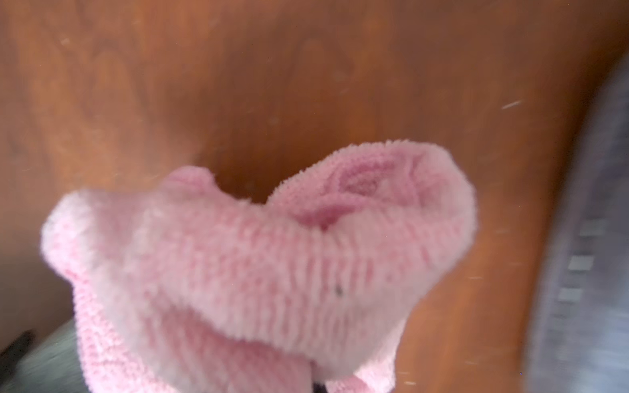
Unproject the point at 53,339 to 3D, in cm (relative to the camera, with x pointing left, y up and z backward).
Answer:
(14.0, -7.1, -13.0)

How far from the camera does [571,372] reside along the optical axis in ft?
0.413

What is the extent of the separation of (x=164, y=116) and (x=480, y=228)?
0.143 m

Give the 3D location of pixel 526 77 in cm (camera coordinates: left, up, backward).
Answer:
(-7.4, 3.9, -10.2)

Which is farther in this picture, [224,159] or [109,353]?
[224,159]

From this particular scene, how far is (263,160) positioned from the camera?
11.7 cm

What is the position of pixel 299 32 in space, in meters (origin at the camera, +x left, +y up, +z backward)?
(0.006, 0.057, -0.100)

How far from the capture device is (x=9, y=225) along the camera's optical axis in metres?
0.136

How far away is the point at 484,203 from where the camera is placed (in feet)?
0.387

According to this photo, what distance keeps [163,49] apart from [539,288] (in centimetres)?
18.7

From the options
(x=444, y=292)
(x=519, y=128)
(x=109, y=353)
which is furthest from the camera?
(x=444, y=292)

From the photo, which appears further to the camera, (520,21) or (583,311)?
(583,311)

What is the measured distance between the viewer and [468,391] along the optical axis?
0.504 feet

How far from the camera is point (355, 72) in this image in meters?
0.104

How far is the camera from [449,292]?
133 mm

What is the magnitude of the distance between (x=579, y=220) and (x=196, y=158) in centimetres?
15.6

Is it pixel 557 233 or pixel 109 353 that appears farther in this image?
pixel 557 233

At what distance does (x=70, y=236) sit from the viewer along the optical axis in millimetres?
64

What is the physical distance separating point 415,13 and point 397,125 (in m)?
0.035

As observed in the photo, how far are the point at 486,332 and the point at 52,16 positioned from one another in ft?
0.770

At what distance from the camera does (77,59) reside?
0.106m

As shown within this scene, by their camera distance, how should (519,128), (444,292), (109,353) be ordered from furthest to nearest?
(444,292) → (519,128) → (109,353)

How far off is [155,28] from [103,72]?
0.101ft
